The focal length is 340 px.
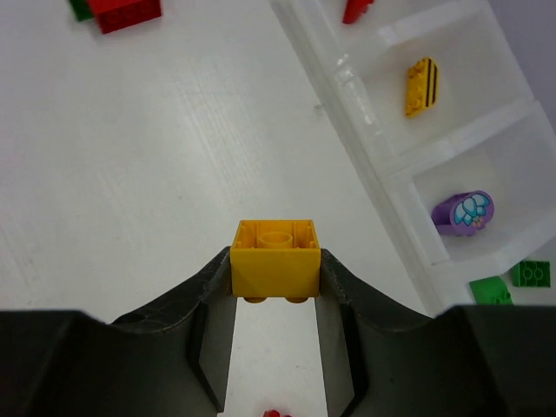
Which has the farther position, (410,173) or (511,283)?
(511,283)

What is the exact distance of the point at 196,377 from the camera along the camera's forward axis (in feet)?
0.251

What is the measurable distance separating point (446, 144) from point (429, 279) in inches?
5.59

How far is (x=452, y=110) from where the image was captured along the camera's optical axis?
1.380 ft

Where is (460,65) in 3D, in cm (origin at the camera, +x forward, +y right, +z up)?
(40.1, 22.0, 16.8)

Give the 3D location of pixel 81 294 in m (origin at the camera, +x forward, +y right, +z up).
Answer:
(0.302, -0.173, -0.077)

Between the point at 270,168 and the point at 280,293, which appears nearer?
the point at 280,293

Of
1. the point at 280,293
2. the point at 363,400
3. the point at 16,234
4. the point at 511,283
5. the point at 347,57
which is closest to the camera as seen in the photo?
the point at 363,400

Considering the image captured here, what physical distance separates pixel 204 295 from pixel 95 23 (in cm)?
35.2

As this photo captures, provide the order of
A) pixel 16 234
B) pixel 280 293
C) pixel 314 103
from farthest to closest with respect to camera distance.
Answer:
pixel 314 103, pixel 16 234, pixel 280 293

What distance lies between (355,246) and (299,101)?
170 mm

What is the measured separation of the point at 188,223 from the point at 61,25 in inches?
8.85

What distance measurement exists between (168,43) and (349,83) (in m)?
0.189

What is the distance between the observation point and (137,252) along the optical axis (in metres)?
0.318

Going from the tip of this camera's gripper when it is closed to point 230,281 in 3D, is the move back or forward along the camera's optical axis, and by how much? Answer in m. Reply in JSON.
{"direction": "back", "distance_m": 0.025}

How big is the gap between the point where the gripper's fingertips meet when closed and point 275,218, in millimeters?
204

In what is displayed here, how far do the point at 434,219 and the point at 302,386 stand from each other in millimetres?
233

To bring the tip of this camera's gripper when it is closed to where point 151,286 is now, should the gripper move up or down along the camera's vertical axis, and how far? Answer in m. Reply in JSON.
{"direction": "down", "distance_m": 0.053}

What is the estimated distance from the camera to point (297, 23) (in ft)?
1.199

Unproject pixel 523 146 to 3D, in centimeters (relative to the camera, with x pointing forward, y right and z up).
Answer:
(38.0, 27.9, 6.8)

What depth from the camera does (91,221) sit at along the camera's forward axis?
1.020 feet

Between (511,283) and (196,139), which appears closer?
(196,139)

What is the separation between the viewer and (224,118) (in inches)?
13.86

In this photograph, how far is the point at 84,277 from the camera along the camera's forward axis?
304mm

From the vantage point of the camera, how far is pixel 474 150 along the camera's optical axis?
42.1 centimetres

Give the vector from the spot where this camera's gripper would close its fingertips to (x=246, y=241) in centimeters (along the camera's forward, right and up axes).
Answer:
(-0.8, -1.2, 0.7)

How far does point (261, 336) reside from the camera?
337 millimetres
